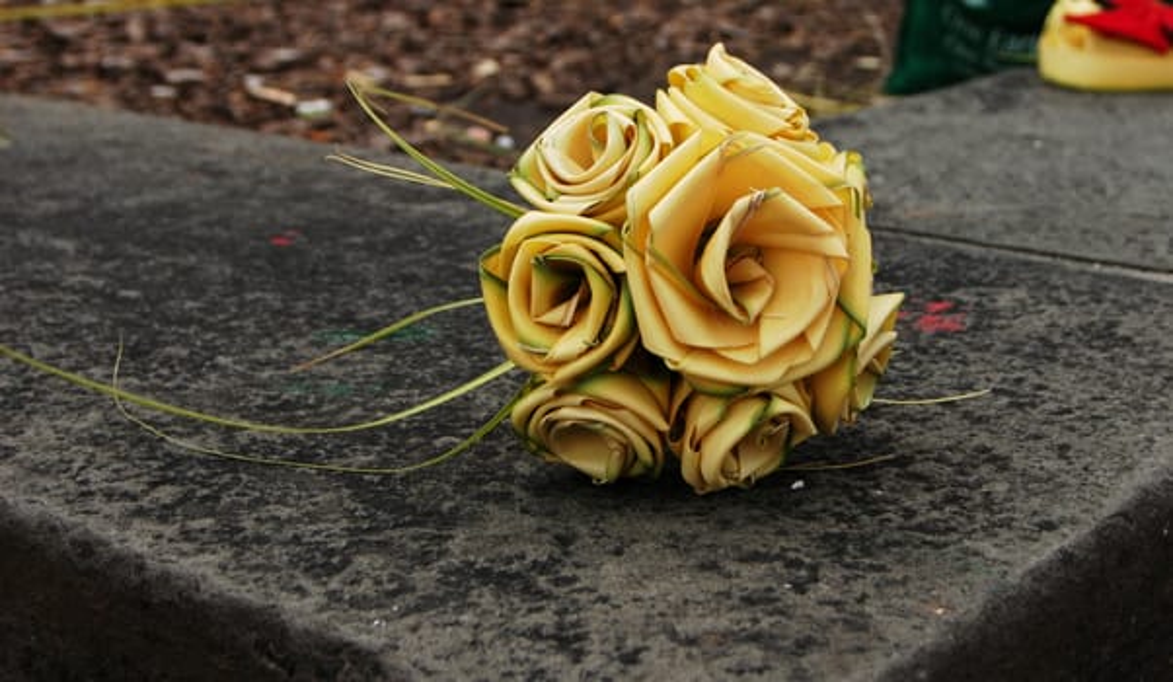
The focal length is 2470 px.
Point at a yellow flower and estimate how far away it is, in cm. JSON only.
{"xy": [749, 260], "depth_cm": 99.2}
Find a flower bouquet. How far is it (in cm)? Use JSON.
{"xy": [686, 279], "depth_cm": 97.8}
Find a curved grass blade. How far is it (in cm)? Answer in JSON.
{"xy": [388, 332], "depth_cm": 102.7}
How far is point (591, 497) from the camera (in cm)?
105.0
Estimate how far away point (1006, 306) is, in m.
1.318
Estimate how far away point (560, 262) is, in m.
0.996
